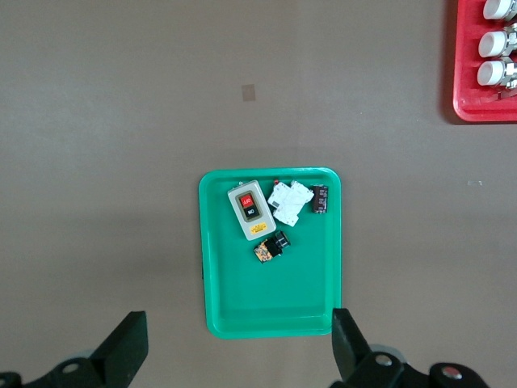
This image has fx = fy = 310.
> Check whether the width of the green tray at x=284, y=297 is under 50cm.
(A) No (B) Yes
B
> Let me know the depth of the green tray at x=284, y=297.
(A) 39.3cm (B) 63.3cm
B
